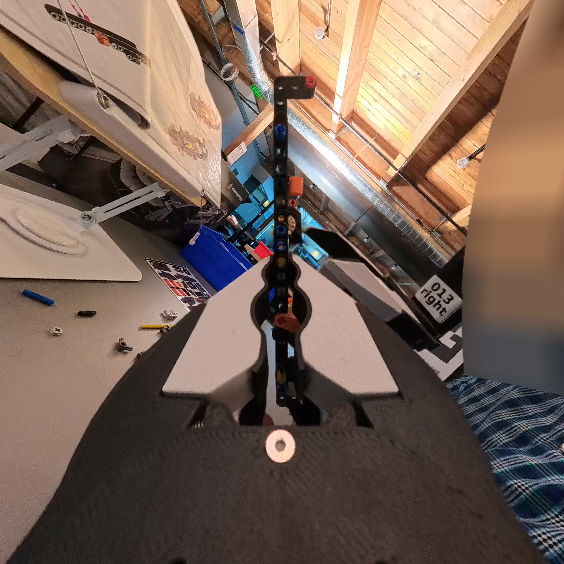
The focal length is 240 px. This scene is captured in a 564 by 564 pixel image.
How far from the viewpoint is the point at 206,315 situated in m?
0.089

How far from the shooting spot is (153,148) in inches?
9.96

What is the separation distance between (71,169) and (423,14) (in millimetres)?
3444

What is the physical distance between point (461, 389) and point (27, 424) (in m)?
0.402

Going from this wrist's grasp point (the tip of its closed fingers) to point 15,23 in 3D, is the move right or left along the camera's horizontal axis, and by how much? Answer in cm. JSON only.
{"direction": "left", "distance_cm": 16.4}

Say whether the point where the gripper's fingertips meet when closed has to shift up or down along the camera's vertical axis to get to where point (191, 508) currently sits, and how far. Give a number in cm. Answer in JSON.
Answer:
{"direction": "down", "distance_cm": 5.5}

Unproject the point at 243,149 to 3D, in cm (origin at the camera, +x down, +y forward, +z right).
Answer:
(-256.3, 458.3, -73.7)

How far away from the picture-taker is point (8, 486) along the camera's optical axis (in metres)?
0.129

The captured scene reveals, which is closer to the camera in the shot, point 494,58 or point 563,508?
point 563,508

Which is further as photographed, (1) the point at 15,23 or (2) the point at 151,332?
(2) the point at 151,332

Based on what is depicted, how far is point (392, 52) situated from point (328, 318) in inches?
156.57

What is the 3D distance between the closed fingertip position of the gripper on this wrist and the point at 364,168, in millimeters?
4336

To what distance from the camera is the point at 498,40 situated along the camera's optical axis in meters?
1.691

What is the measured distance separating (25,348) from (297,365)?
0.775 ft

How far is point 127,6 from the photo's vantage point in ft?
0.670

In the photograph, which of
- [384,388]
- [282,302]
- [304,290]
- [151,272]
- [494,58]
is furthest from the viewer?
[494,58]

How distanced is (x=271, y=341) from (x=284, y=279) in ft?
1.812

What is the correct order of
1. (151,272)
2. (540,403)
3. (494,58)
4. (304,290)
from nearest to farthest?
1. (304,290)
2. (540,403)
3. (151,272)
4. (494,58)

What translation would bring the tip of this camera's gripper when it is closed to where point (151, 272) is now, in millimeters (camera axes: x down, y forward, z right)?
(-3, 294, -246)

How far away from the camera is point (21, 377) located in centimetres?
17.0

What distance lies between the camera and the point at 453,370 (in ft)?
1.842

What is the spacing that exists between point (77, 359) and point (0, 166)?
19.7cm

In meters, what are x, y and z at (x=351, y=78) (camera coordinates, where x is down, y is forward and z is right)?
(-2.687, 3.122, 0.920)

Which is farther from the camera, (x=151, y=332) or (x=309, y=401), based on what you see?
(x=151, y=332)

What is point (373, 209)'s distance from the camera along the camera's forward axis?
14.146 feet

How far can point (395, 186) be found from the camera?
13.554ft

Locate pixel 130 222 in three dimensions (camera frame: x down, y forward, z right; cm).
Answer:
(-13.7, 54.8, -35.1)
